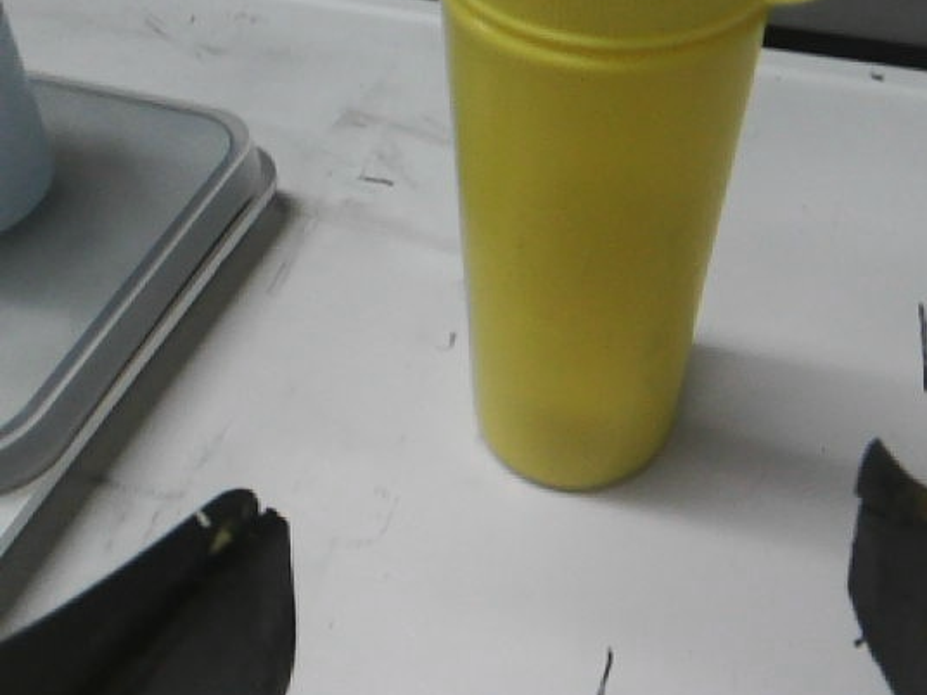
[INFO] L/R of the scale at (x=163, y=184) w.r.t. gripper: Left
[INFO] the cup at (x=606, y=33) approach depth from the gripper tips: 49mm
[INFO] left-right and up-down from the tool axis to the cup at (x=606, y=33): Right 6mm, up 64mm
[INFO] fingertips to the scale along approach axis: 175mm
